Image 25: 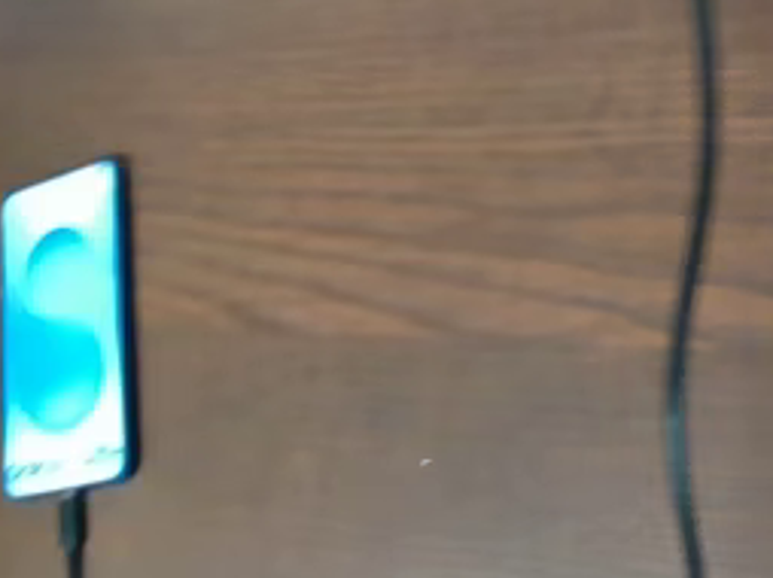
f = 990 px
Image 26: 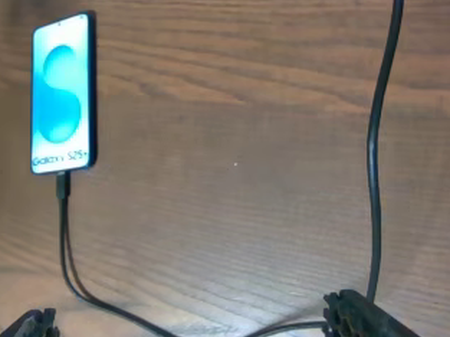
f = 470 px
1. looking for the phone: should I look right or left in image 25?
Left
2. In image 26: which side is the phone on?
Left
